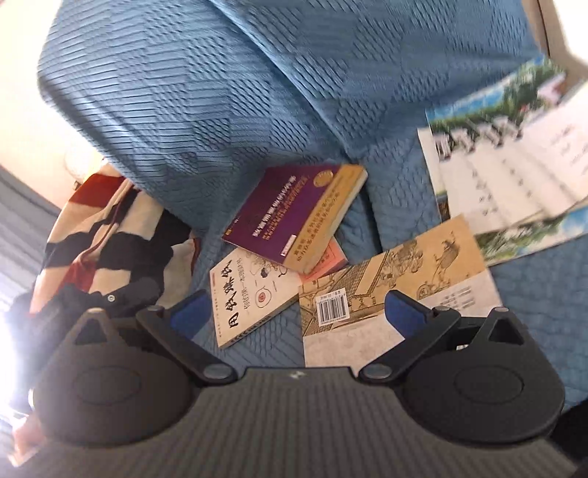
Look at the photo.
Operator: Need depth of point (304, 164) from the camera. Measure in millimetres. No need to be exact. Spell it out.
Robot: Four hundred twenty-one millimetres
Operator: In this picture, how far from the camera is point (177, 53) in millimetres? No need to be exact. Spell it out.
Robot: Two hundred seventy-seven millimetres
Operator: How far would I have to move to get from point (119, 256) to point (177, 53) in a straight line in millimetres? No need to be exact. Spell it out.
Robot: Three hundred fifty-six millimetres
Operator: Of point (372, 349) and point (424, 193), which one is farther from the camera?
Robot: Point (424, 193)
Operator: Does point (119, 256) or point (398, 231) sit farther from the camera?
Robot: Point (119, 256)
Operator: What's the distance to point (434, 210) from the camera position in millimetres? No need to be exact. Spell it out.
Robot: Two hundred forty-eight millimetres
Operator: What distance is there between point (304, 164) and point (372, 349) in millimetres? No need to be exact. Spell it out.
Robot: Two hundred ninety-eight millimetres
